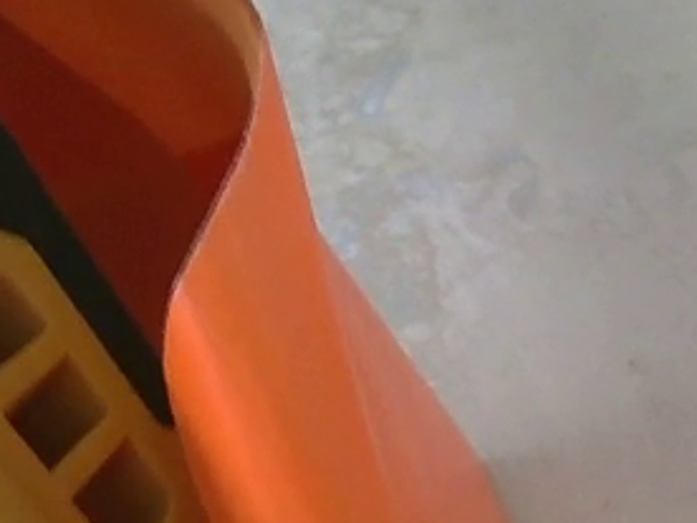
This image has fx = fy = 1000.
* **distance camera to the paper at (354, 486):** 8.5 cm
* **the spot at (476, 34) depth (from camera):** 37.7 cm
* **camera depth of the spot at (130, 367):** 11.3 cm
